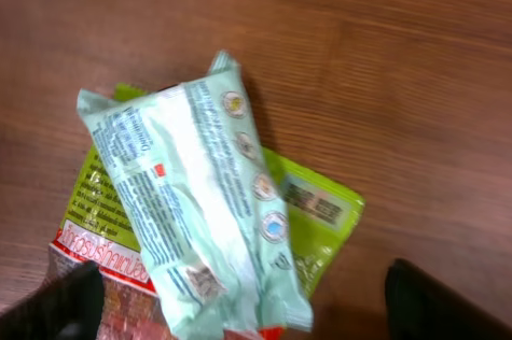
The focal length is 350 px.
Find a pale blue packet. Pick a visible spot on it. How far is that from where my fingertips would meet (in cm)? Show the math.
Where the fingertips would meet: at (242, 279), depth ~ 9.5 cm
Pale blue packet: at (175, 137), depth ~ 15.0 cm
Ahead = object depth - fingertip depth = 15.0 - 9.5 = 5.5 cm
Right of the fingertips ~ -2.9 cm
Down from the fingertips ~ -4.2 cm
Distance = sqrt(ahead**2 + right**2 + down**2) = sqrt(5.5**2 + (-2.9)**2 + (-4.2)**2) = 7.5 cm
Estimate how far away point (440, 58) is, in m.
0.188
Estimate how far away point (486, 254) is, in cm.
19.9
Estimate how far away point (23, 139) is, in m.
0.183
